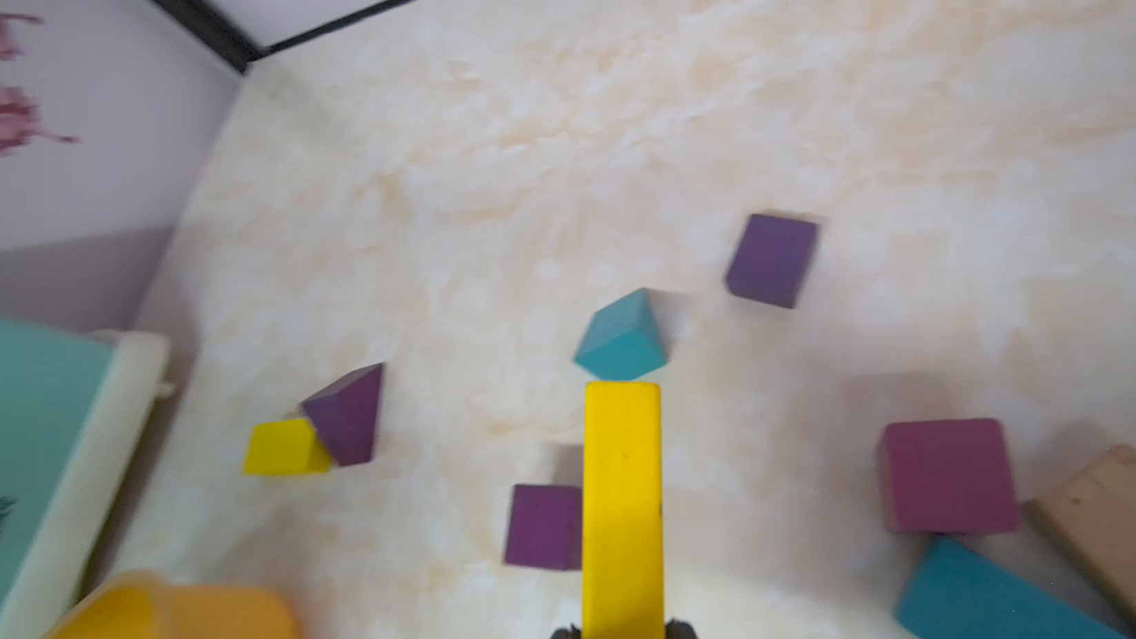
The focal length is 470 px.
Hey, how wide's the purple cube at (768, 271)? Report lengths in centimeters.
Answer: I'd estimate 2.9 cm.
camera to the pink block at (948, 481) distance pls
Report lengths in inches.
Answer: It's 5.2 in away.
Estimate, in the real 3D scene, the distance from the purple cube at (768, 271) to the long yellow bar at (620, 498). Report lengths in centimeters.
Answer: The distance is about 13.5 cm.
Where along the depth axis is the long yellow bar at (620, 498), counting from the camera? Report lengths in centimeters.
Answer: Close to 8.7 cm.
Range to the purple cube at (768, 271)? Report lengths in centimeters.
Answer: 19.0 cm from the camera.
